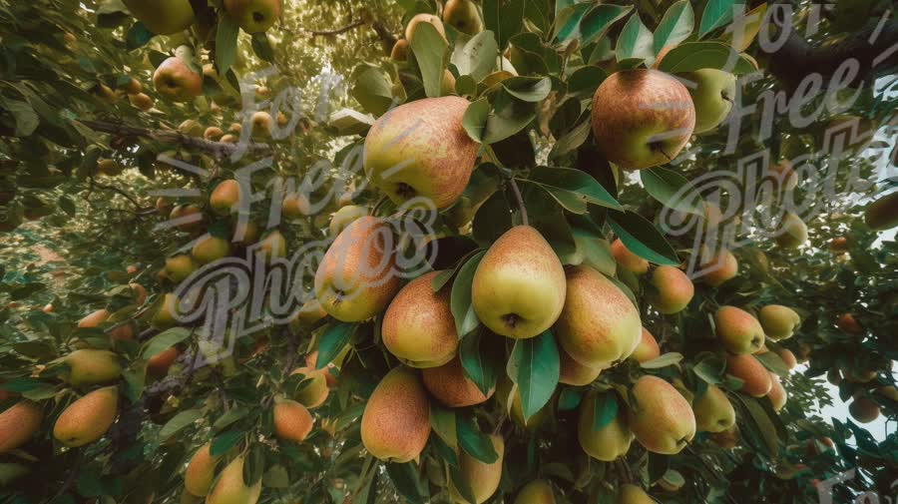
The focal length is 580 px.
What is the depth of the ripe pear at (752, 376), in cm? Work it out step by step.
Opposite edges: (730, 354), (767, 394)
Real size ≈ 7.5 cm
Apparent size = √((767 - 730)² + (394 - 354)²) = 54 px
Depth = focal length · real size / apparent size = 580 · 7.5 / 54 = 80.6 cm
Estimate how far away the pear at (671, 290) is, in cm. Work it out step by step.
Opposite edges: (671, 266), (671, 314)
Real size ≈ 6.3 cm
Apparent size = 314 - 266 = 48 px
Depth = focal length · real size / apparent size = 580 · 6.3 / 48 = 76.1 cm
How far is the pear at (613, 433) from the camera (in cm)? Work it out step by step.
Opposite edges: (597, 394), (597, 460)
Real size ≈ 7.3 cm
Apparent size = 460 - 394 = 66 px
Depth = focal length · real size / apparent size = 580 · 7.3 / 66 = 64.2 cm
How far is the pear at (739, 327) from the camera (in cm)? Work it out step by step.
Opposite edges: (716, 332), (764, 332)
Real size ≈ 6.5 cm
Apparent size = 764 - 716 = 48 px
Depth = focal length · real size / apparent size = 580 · 6.5 / 48 = 78.5 cm
